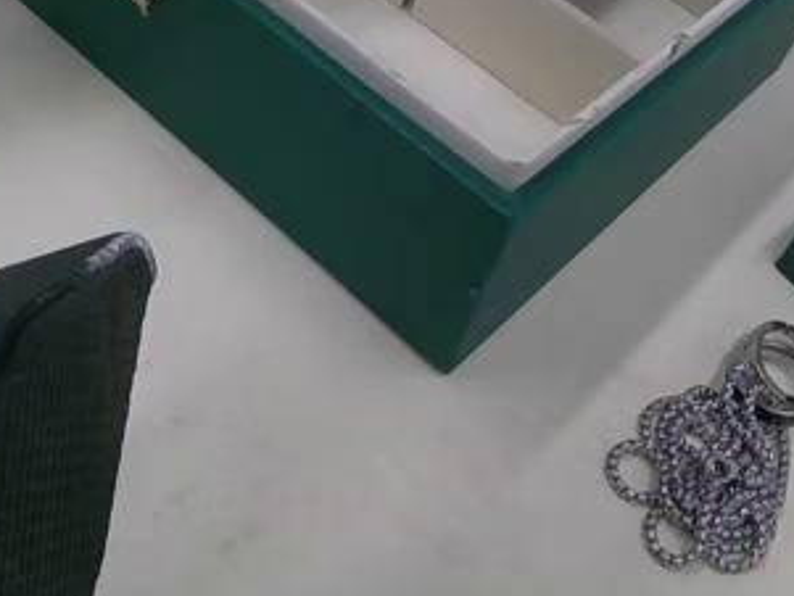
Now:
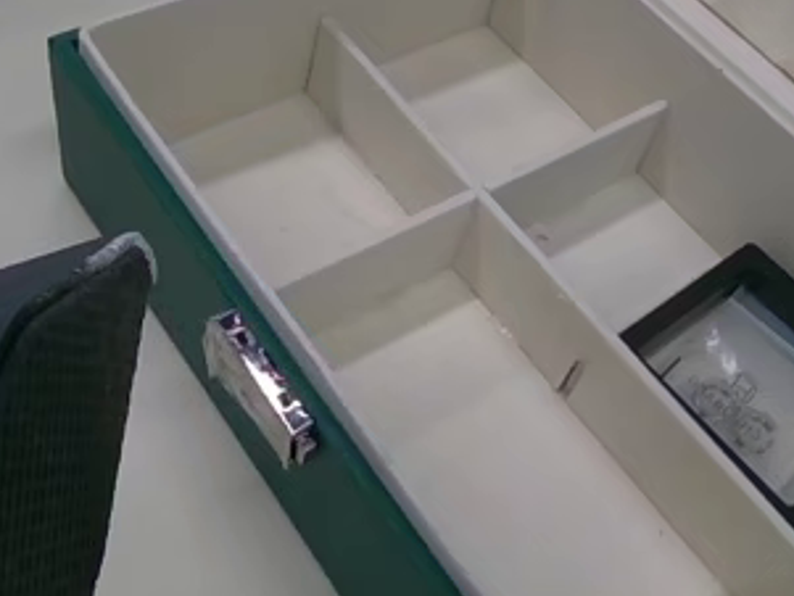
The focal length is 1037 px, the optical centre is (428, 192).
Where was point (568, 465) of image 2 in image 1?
[423, 62]
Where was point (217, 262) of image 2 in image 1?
out of view
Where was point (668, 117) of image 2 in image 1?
out of view
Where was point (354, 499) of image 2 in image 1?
[217, 18]
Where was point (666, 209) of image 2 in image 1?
out of view
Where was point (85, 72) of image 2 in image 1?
out of view
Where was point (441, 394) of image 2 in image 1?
hidden
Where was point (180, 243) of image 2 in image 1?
out of view
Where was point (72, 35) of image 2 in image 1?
out of view
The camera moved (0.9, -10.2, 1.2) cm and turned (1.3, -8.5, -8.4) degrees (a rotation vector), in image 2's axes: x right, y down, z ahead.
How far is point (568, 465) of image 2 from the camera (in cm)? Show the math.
In image 1: (423, 62)
Lens distortion: small
With the camera's turn undone = (423, 62) rotated by (-1.3, 8.5, 8.4) degrees = (595, 96)
Disparity in y = 96 - 465 = -369 px
Pixels from centre = 96 - 192 = -96 px
Depth = (focal length · move down - pixels from centre · move ahead) / disparity = (1037 · (-10.2) - (-96) · 1.2) / (-369) = (-10577.4 - (-115.2)) / (-369) = -10462.2 / (-369) = 28.4 cm
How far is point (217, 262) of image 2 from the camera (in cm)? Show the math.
In image 1: out of view, so can't triangulate
Depth by eye ≈ 23.8 cm
